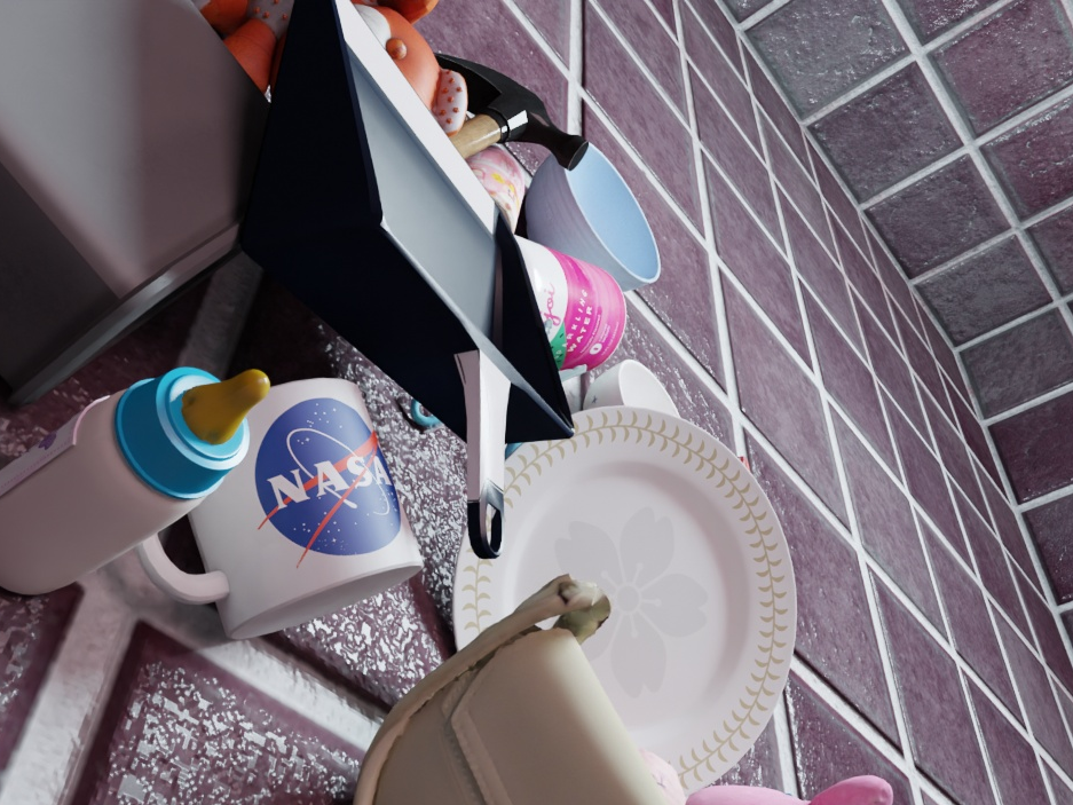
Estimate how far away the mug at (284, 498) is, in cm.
46.8
